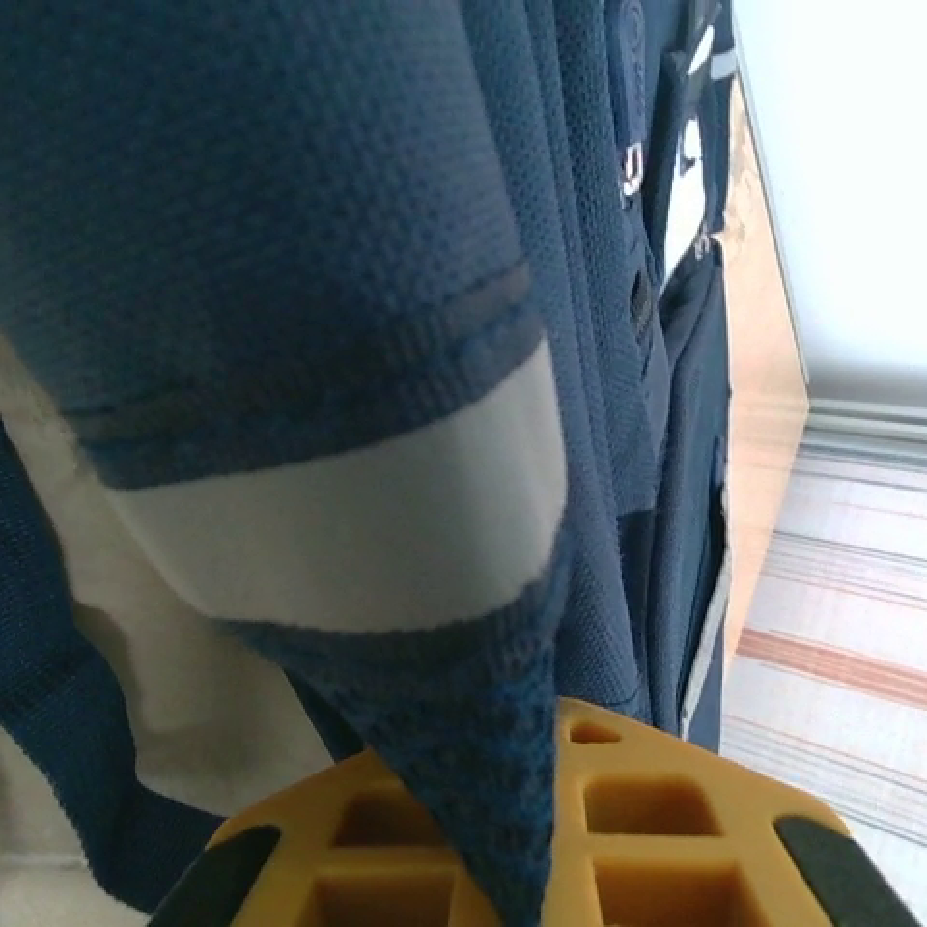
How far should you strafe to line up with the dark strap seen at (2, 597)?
left: 11 centimetres
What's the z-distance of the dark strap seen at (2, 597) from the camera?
16 centimetres
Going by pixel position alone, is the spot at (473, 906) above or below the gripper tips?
below
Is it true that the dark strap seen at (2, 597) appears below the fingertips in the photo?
no
